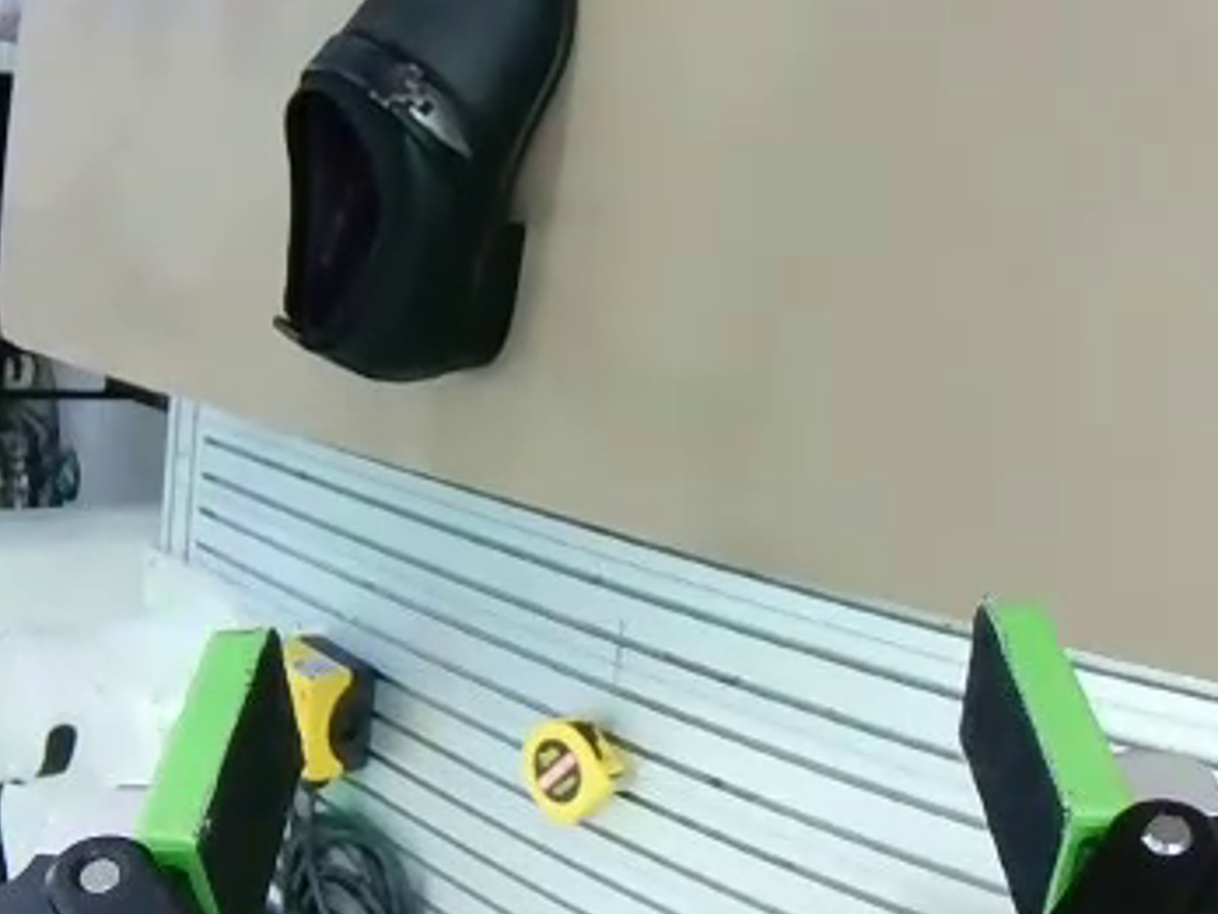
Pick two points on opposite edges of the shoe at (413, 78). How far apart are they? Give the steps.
Actual size ~ 10.3 cm
Opposite edges: (316, 57), (545, 107)
Size in the image = sqrt((545 - 316)**2 + (107 - 57)**2) = 234 px
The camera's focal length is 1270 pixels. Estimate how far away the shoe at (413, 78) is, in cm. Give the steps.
Depth = focal length * actual size / size in the image = 1270 * 10.3 / 234 = 55.9 cm
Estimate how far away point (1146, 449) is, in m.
0.39
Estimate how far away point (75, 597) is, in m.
1.93
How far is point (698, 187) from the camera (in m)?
0.51
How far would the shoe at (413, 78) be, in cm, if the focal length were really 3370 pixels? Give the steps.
Depth = focal length * actual size / size in the image = 3370 * 10.3 / 234 = 148.3 cm
